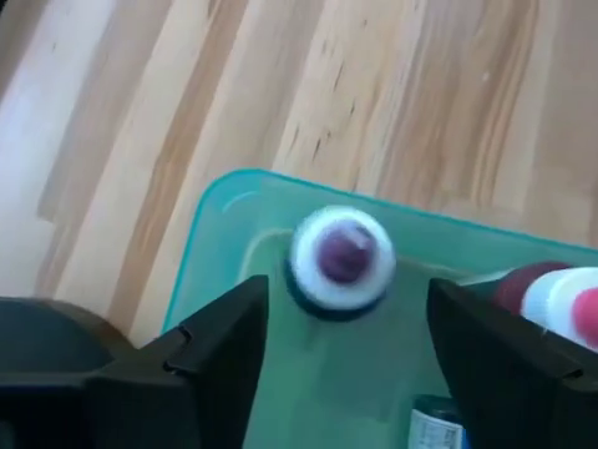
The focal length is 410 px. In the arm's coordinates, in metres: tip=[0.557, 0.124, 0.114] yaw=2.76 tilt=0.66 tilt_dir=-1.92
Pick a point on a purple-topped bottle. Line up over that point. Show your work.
Purple-topped bottle: pixel (341, 260)
Going straight down, the gripper lands at: (346, 325)
Offset right in the image ≈ -0.002 m
Offset up in the image ≈ 0.022 m
Image right, in the arm's axes = (cos(yaw), sin(yaw)) = (cos(2.76), sin(2.76)) = (-0.928, 0.372)
Image up, in the arm's axes = (-sin(yaw), cos(yaw)) = (-0.372, -0.928)
Move = offset right × image right + offset up × image up = -0.002 × (-0.928, 0.372) + 0.022 × (-0.372, -0.928) = (-0.006, -0.021) m
New position = tip + move = (0.557, 0.124) + (-0.006, -0.021) = (0.551, 0.103) m
Length of the move = √((-0.006)² + (-0.021)²) = 0.022 m
Lined up before the move (within 0.02 m)? 0.022 ≥ 0.02, so no
